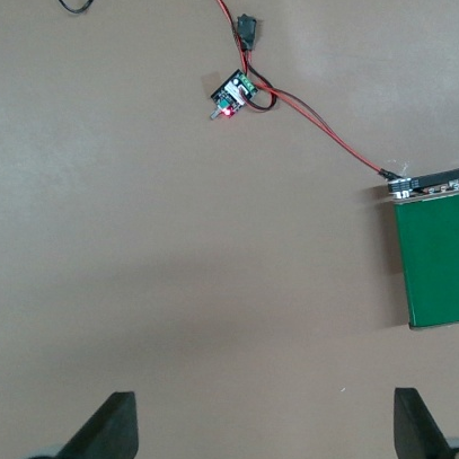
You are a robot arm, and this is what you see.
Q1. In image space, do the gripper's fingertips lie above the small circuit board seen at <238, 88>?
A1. No.

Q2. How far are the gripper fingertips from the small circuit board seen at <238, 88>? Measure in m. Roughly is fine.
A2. Around 0.44 metres, I'd say.

